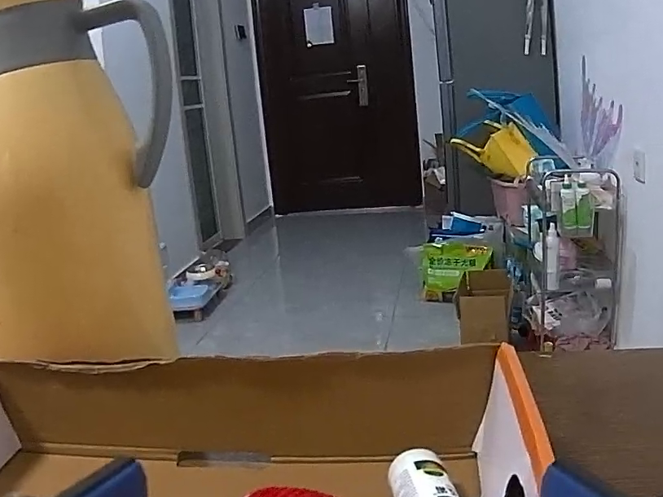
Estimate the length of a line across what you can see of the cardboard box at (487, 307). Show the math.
Physical size ~ 18.0 cm
Opposite edges: (456, 307), (510, 307)
Size in the image = 510 - 456 = 54 px
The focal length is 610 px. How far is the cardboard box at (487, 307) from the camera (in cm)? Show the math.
Depth = focal length * physical size / size in the image = 610 * 18.0 / 54 = 203.3 cm
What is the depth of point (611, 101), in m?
1.716
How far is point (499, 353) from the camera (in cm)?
29.8
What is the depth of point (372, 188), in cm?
452.0
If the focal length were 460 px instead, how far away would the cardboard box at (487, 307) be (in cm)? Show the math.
Depth = focal length * physical size / size in the image = 460 * 18.0 / 54 = 153.3 cm
